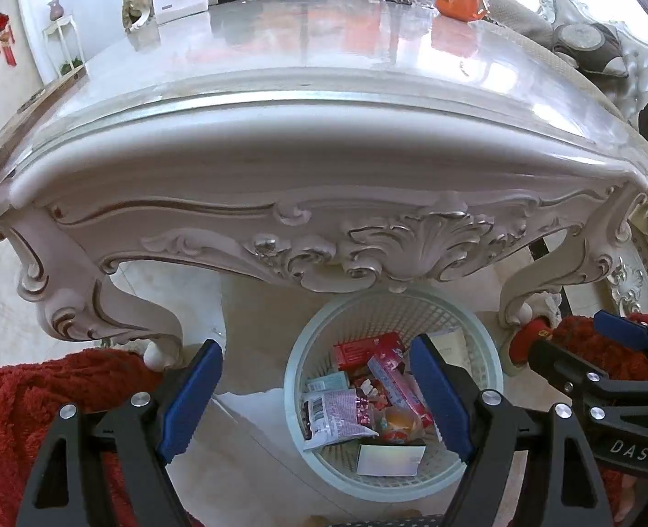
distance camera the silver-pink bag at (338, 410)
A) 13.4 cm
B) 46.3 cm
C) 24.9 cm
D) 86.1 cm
C
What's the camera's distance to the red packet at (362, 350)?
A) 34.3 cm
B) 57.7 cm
A
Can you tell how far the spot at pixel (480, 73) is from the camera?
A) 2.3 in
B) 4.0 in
B
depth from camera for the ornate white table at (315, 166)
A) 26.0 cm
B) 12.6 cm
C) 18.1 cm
B
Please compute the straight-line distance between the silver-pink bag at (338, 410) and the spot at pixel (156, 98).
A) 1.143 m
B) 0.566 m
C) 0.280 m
C
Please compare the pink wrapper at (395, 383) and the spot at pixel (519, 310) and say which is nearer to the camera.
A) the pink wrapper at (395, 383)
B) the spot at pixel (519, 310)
A
